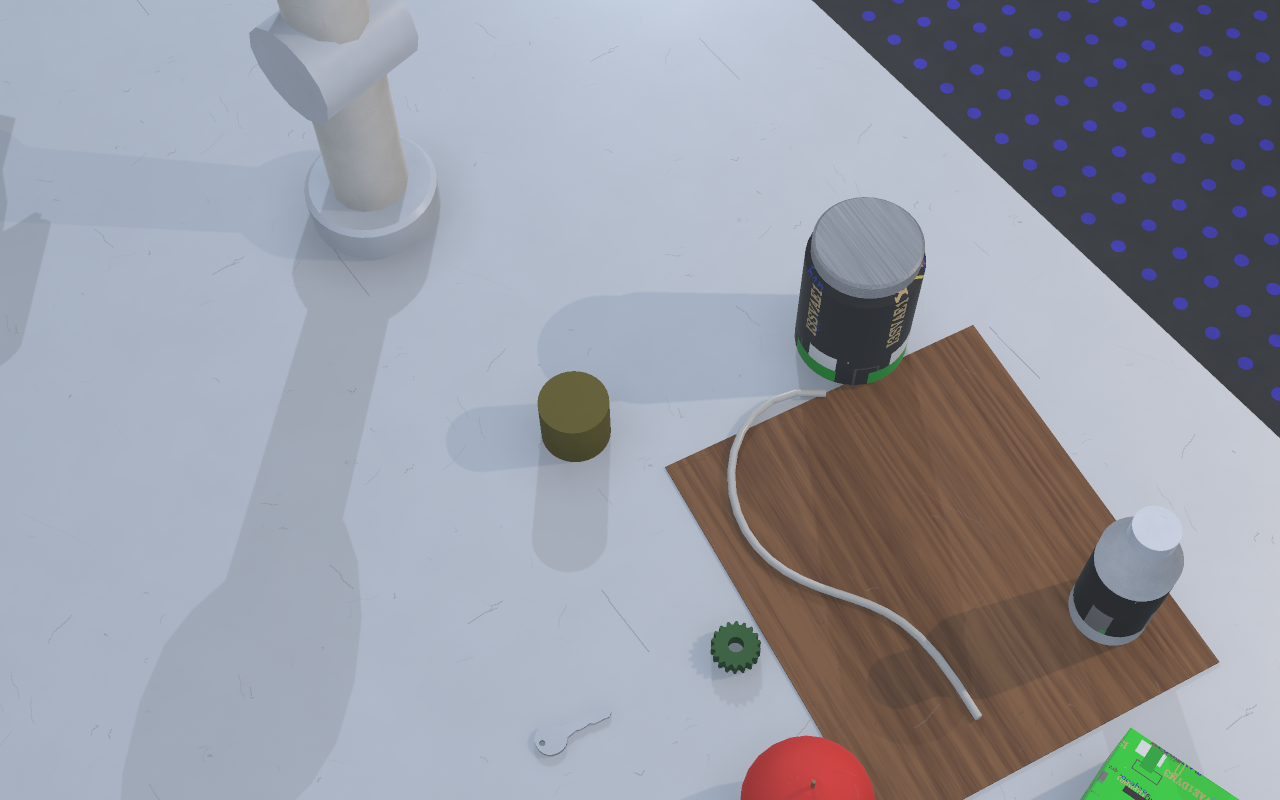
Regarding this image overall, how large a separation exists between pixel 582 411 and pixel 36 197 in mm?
485

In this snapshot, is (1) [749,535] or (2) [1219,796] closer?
(2) [1219,796]

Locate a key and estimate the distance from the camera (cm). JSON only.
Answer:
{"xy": [561, 734], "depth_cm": 104.9}

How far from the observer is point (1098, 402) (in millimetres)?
1170

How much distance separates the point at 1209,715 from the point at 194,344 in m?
0.752

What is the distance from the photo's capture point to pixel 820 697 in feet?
3.480

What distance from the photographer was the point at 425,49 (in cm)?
134.3

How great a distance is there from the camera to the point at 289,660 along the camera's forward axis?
1079mm

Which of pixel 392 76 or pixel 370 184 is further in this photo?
pixel 392 76

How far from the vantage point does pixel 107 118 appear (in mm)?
1311

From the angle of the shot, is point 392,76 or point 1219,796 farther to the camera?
point 392,76

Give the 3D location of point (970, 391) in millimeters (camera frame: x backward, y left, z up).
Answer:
(-1174, -237, 6)

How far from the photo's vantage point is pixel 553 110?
1.309 meters

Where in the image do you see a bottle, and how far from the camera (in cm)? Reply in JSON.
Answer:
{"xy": [1128, 576], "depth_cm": 99.9}

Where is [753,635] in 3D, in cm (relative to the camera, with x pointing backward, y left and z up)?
(-107.3, -7.5, -15.5)

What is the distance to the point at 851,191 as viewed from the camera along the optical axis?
126.6 centimetres

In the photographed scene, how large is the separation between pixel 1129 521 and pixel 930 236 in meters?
0.319

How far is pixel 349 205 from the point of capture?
3.989 ft

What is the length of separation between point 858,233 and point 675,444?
198 mm
